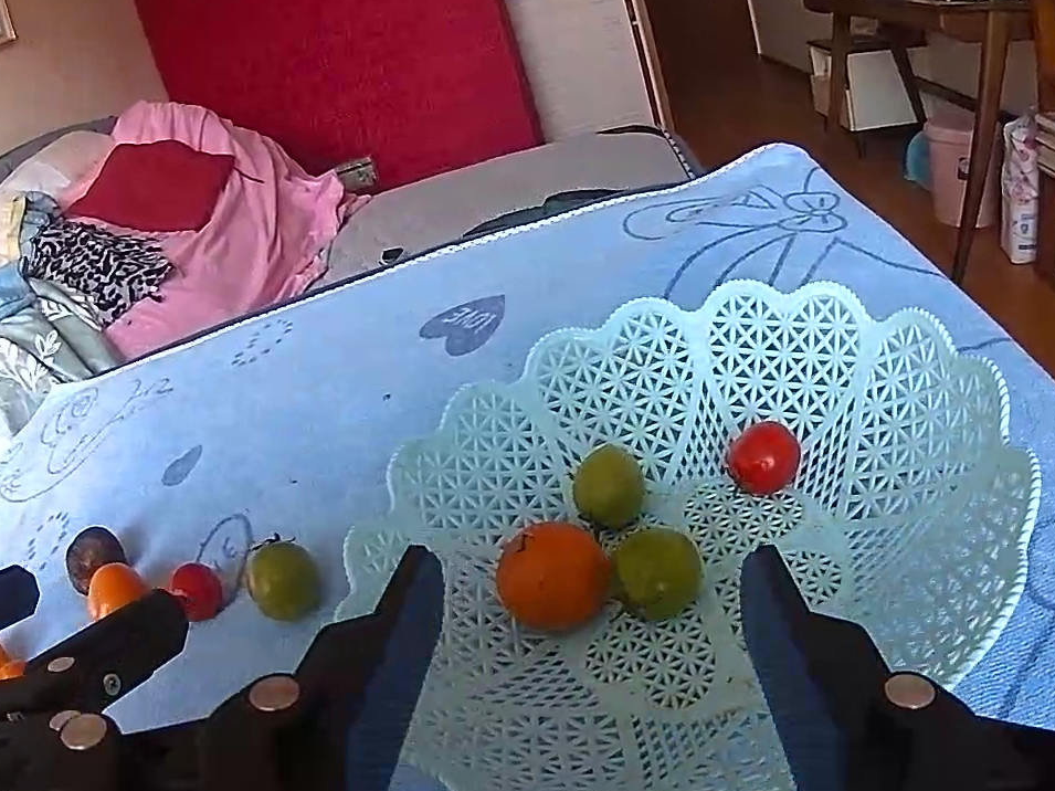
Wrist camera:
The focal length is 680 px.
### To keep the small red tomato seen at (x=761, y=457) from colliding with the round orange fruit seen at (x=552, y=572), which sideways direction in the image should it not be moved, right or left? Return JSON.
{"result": "left"}

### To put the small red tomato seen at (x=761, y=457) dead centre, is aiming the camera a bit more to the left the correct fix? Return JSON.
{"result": "no"}

